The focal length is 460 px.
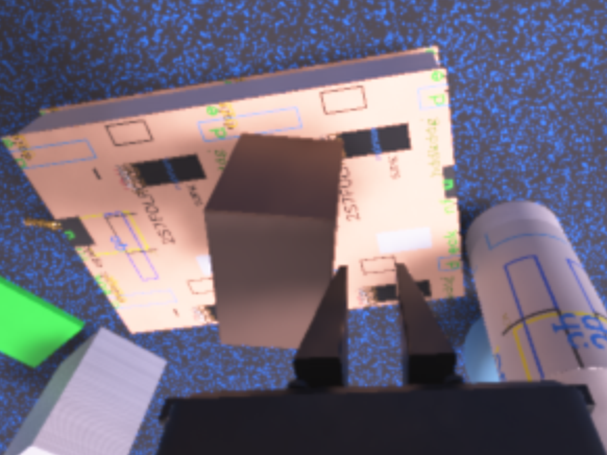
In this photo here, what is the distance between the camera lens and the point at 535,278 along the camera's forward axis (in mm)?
192

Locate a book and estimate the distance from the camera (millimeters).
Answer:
(178, 155), 206 millimeters

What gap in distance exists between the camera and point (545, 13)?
17.0 centimetres

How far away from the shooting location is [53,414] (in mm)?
292

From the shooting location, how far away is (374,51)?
19.1cm

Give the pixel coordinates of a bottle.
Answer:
[576,347]

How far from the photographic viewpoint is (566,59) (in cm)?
18.1

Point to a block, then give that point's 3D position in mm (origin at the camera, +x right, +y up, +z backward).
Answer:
[274, 236], at (-8, -2, -158)

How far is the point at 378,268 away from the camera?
23.6 cm

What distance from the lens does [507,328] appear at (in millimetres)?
189

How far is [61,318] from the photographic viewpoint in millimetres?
326
